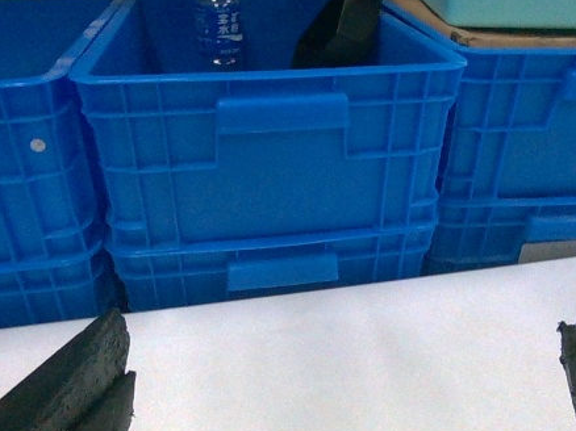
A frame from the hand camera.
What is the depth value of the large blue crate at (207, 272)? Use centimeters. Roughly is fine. 49cm
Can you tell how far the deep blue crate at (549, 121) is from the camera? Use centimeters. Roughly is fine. 51cm
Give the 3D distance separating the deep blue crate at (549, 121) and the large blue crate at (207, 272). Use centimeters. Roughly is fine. 35cm
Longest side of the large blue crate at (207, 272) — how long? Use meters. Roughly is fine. 0.29m
